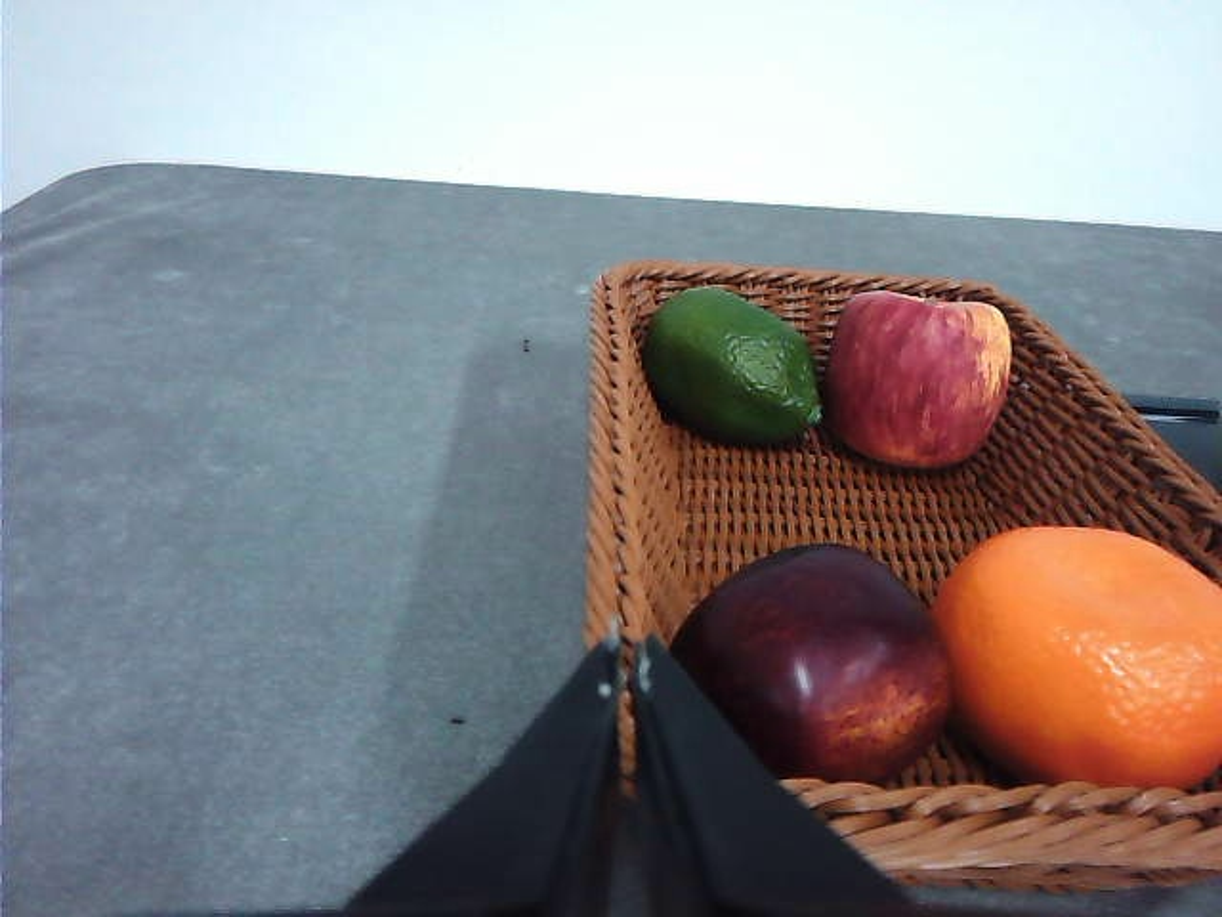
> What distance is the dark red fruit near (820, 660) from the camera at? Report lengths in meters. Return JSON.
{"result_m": 0.197}
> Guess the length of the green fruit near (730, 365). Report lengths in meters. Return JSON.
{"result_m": 0.082}
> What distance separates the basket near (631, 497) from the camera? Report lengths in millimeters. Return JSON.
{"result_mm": 246}
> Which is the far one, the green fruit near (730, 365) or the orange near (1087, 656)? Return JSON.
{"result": "green fruit"}
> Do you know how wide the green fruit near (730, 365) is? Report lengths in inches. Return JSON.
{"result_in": 2.3}
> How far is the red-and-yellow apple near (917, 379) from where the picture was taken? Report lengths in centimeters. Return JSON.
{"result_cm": 33.1}
